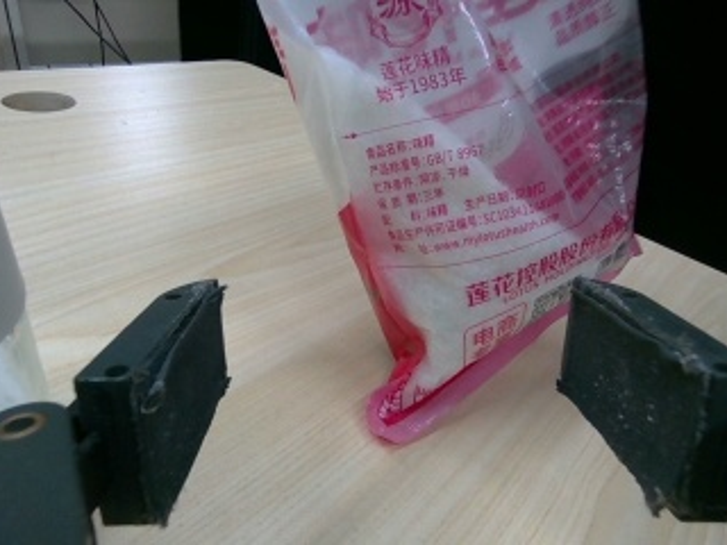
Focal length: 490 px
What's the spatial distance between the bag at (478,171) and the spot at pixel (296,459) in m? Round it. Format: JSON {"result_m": 0.11}
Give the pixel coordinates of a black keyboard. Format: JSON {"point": null}
